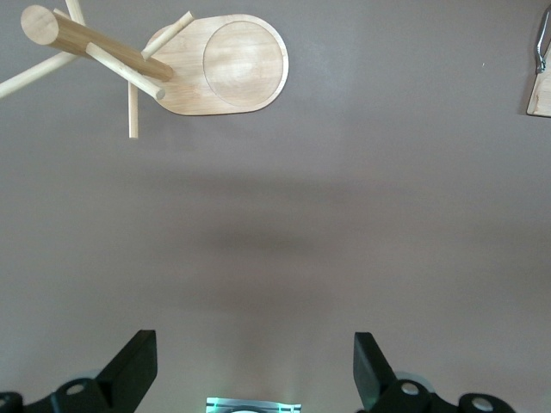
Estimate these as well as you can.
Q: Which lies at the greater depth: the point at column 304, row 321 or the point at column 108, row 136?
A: the point at column 304, row 321
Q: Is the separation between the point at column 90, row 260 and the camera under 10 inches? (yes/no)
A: no
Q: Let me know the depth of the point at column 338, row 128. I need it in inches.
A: around 20.9 inches
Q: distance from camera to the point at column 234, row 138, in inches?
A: around 21.0 inches
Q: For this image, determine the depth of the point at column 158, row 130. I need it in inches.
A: around 20.8 inches
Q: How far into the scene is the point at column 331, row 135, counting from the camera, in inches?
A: around 21.0 inches
